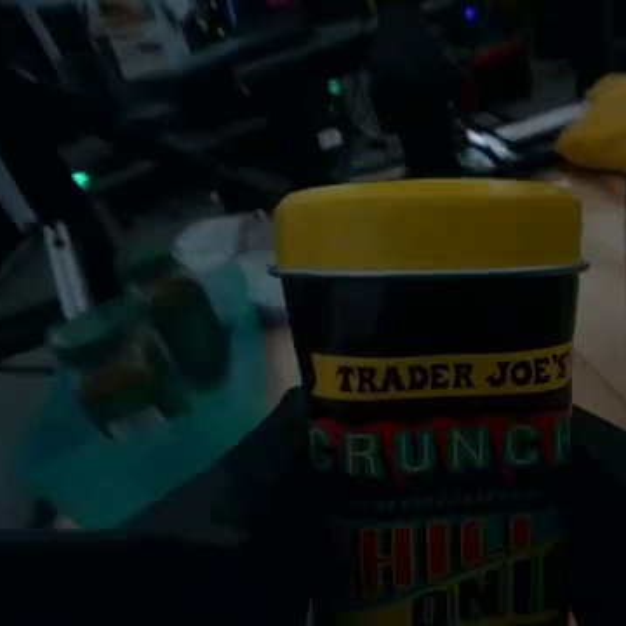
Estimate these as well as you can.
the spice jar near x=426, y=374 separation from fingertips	4 cm
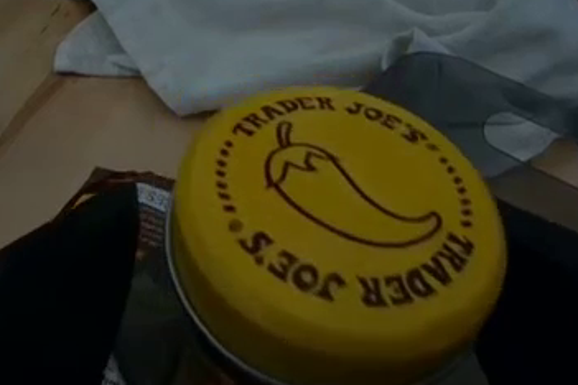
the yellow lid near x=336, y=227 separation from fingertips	4 cm
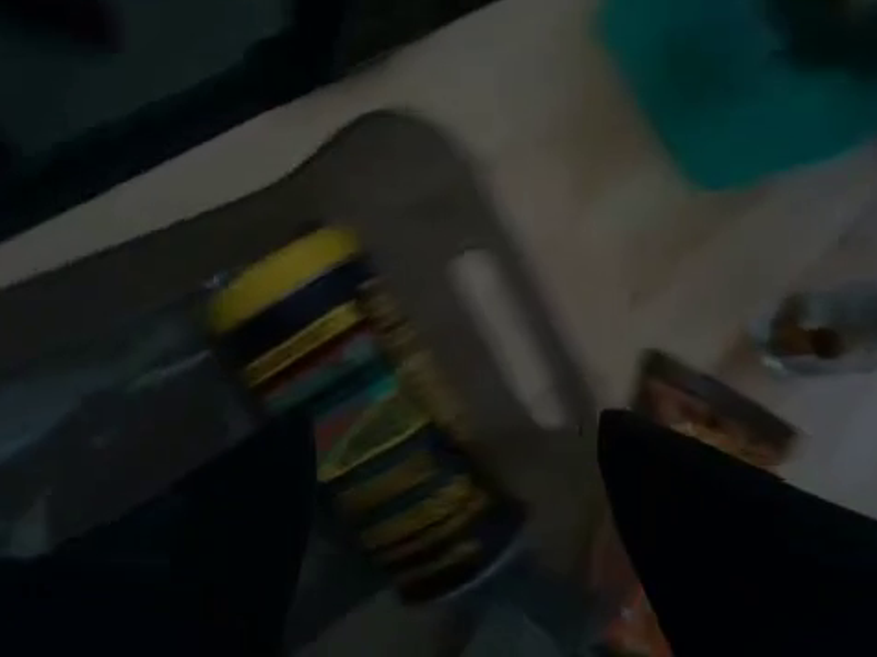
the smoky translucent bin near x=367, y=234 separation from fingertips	13 cm
